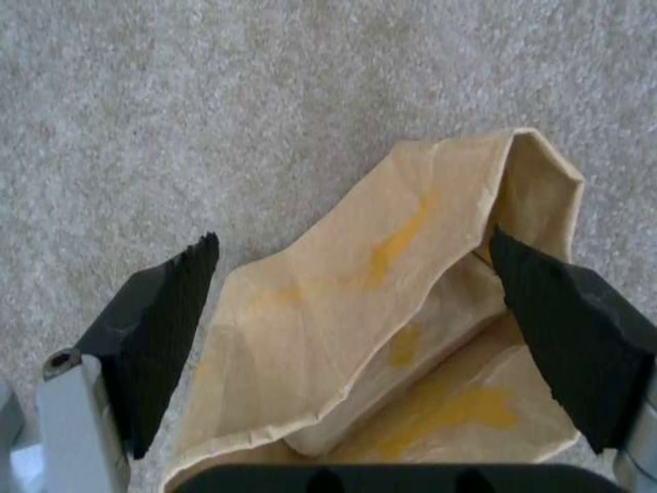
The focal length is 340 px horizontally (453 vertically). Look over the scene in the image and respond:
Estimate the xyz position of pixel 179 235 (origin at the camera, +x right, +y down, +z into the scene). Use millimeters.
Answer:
(-89, -5, 200)

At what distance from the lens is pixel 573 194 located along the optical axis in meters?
0.11

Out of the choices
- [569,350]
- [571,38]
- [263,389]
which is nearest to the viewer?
[569,350]

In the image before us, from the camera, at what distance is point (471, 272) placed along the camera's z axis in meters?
0.17

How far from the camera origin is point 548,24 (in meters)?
0.18

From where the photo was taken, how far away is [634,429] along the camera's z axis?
0.07m

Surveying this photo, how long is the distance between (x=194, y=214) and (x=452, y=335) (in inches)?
6.03

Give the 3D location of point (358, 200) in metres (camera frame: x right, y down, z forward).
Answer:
(0.017, -0.019, 0.183)

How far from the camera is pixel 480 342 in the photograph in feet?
0.53

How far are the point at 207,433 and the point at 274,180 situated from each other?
0.348 ft

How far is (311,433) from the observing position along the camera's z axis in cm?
18.4

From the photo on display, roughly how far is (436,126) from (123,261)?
7.68 inches

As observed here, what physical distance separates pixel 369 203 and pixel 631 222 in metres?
0.15

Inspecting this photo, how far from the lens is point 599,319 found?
0.254ft

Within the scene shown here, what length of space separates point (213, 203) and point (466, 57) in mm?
156

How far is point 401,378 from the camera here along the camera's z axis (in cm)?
17.4

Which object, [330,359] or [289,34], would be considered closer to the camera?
[330,359]

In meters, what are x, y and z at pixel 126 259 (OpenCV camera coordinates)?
(-0.123, 0.007, 0.204)

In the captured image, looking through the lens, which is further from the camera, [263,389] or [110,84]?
[110,84]

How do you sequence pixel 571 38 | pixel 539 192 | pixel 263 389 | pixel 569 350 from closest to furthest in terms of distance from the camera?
pixel 569 350 → pixel 539 192 → pixel 263 389 → pixel 571 38

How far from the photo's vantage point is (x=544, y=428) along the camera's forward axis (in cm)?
12.1

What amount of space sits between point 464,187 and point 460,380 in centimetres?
6.8

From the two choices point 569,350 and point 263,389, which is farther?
point 263,389
